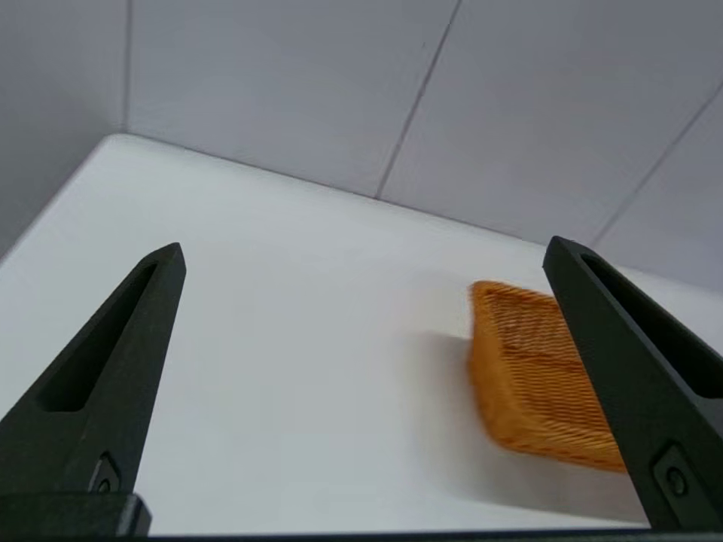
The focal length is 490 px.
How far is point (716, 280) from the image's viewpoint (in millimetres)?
943

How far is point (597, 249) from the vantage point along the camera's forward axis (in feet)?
2.85

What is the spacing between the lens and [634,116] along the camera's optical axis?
2.335 feet

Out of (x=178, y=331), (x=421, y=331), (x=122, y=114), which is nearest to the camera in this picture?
(x=178, y=331)

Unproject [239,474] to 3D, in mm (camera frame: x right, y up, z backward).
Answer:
(-96, -160, -373)

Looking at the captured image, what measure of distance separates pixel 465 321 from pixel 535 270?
0.23 meters

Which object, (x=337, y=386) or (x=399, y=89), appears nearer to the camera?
(x=337, y=386)

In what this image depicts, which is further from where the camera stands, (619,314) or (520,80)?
(520,80)

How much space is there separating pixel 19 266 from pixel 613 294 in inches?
19.90

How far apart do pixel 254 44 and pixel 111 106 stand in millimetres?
223

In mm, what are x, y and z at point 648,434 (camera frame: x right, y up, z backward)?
(51, -29, -88)

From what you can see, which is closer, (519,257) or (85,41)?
(85,41)

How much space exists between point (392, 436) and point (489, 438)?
109 mm

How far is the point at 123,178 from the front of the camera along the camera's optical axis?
1.951ft

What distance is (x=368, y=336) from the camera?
1.775 ft

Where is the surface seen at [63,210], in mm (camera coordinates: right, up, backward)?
(-328, 67, -516)

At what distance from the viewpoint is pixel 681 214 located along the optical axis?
2.722 feet

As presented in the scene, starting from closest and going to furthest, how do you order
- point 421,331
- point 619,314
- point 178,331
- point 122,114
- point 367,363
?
point 619,314, point 178,331, point 367,363, point 421,331, point 122,114

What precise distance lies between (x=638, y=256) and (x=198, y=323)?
780 millimetres

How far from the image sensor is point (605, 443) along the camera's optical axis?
42.1cm

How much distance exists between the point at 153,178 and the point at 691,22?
0.71 meters

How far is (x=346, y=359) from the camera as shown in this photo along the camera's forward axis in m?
0.50

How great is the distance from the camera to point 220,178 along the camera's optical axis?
0.67 metres
